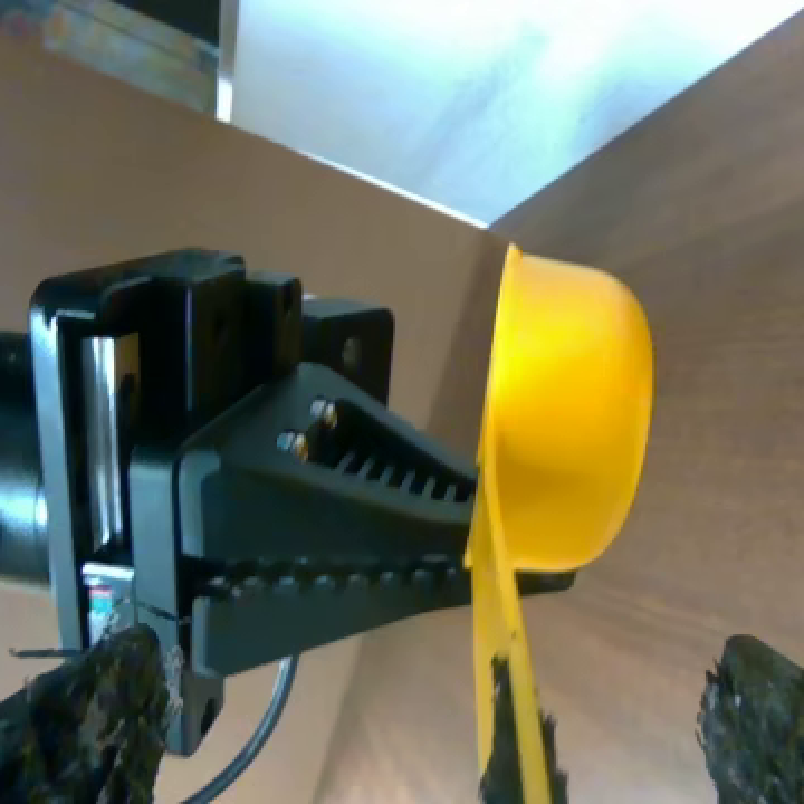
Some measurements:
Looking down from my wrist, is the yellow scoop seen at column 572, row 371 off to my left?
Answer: Nope
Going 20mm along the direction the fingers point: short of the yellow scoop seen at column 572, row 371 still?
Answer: Yep
